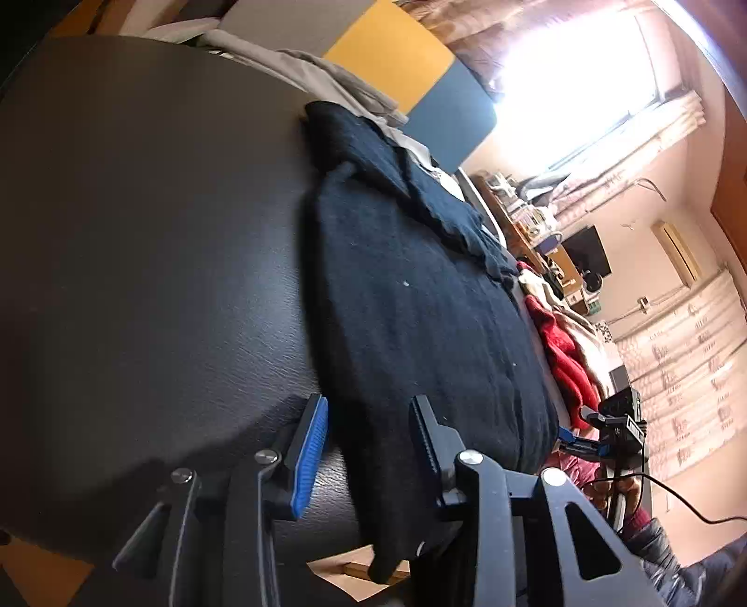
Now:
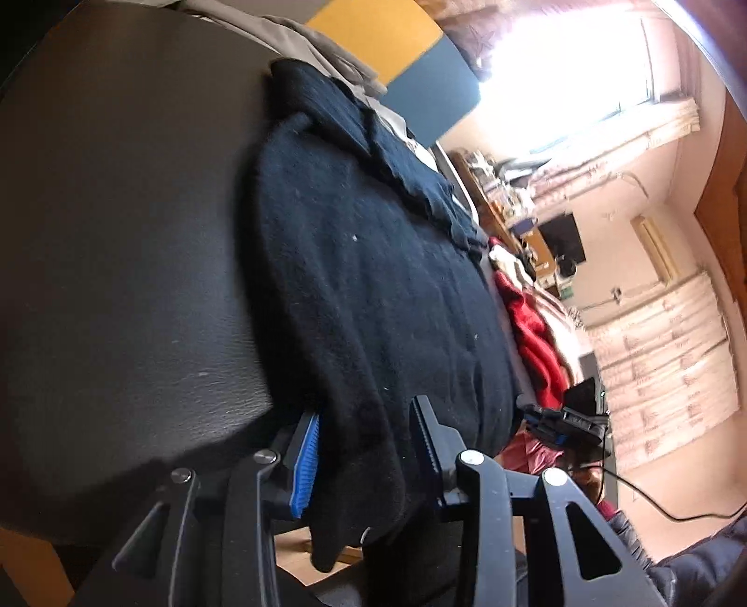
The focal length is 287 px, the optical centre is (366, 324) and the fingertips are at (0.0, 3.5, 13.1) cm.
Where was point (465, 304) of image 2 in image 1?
[503, 334]
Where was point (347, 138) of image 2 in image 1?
[388, 183]
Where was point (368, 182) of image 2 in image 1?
[408, 224]
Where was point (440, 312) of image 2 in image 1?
[482, 344]
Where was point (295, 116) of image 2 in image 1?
[341, 166]
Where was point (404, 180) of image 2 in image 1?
[441, 219]
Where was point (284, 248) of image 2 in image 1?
[347, 299]
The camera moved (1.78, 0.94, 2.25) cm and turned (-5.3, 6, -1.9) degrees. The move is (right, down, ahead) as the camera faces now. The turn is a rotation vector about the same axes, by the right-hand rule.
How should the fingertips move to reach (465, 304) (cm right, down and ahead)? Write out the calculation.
Match in image 1: (503, 334)
Lens distortion: small
With the camera's turn undone = (503, 334) rotated by (5.3, -6, 1.9) degrees = (468, 311)
Shift in y = 311 − 304 = 7 px, too small to triangulate
Depth by eye ≈ 32.3 cm
Right of the camera ≈ 11.5 cm
Down from the camera ≈ -2.3 cm
Offset = (right, down, depth) − fingertips = (11.5, -2.3, 32.3) − (0.0, 3.5, 13.1) = (11.5, -5.8, 19.2) cm
Is that point where the fingertips would close? no
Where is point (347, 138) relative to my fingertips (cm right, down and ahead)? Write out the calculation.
Match in image 1: (388, 183)
Lens distortion: too large to triangulate
Depth by eye ≈ 23.9 cm
Right of the camera ≈ -1.9 cm
Down from the camera ≈ -18.2 cm
Offset = (right, down, depth) − fingertips = (-1.9, -18.2, 23.9) − (0.0, 3.5, 13.1) = (-1.9, -21.7, 10.8) cm
Is that point where the fingertips would close? no
